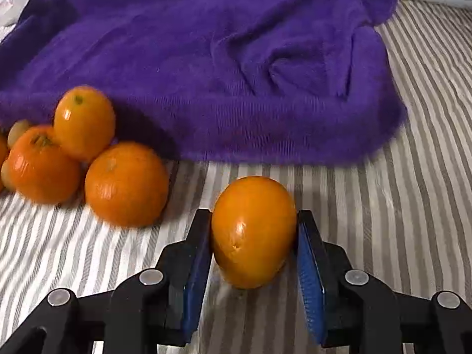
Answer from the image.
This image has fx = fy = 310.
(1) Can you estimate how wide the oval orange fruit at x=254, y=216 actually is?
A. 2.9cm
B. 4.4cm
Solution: A
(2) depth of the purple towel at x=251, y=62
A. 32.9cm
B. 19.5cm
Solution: B
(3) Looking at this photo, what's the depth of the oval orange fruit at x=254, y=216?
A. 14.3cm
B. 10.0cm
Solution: B
